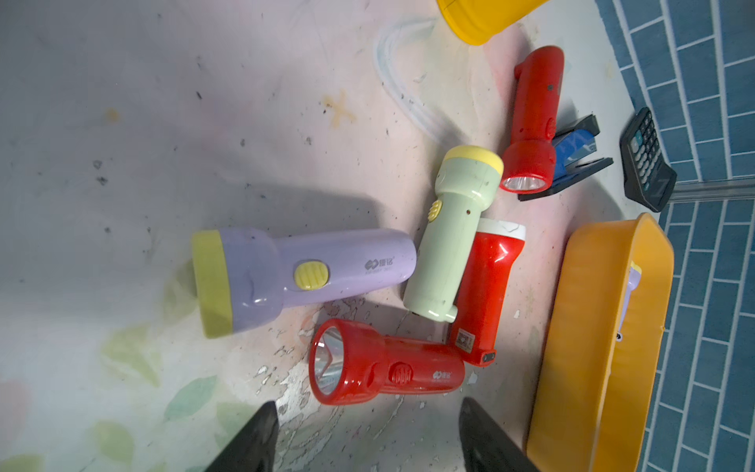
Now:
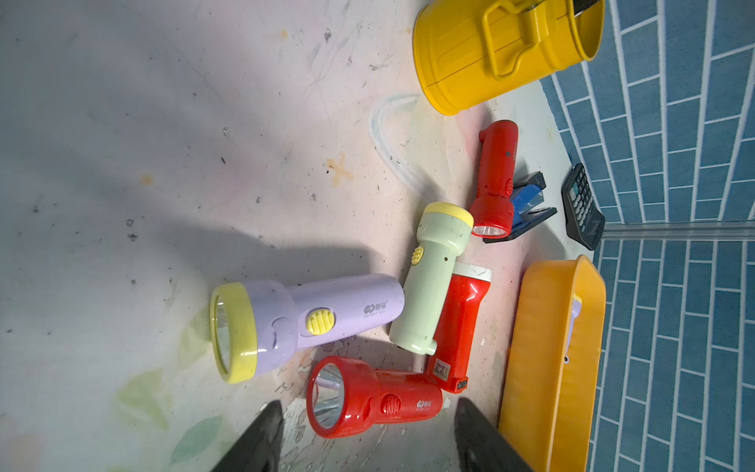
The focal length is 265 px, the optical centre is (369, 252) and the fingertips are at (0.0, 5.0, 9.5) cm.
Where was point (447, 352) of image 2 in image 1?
[471, 320]
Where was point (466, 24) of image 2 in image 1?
out of view
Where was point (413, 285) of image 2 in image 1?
[430, 244]
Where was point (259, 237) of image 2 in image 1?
[246, 185]
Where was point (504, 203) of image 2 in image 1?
[544, 148]
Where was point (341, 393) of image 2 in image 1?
[342, 357]
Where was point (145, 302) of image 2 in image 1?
[122, 253]
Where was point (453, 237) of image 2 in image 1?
[477, 185]
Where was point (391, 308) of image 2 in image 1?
[400, 266]
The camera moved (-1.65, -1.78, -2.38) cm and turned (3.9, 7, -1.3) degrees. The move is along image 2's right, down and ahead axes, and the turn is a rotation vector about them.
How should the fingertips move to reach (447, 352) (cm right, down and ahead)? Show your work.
Match in image 1: (471, 320)
Lens distortion: small, but non-square pixels can throw off triangulation
Depth by eye ≈ 25.5 cm
Right of the camera ≈ 7.6 cm
Down from the camera ≈ 9.0 cm
From the fingertips = (right, down, depth) − fingertips = (7.6, 9.0, 25.5) − (0.0, 5.0, 9.5) = (7.6, 4.0, 16.0) cm
If I closed now, would that point be between the fingertips? no
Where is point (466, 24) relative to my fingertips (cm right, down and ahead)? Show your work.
Match in image 1: out of view, so can't triangulate
Depth by eye ≈ 20.1 cm
Right of the camera ≈ 7.5 cm
Down from the camera ≈ -16.2 cm
From the fingertips = (right, down, depth) − fingertips = (7.5, -16.2, 20.1) − (0.0, 5.0, 9.5) = (7.5, -21.2, 10.6) cm
If I closed now, would that point be between the fingertips? no
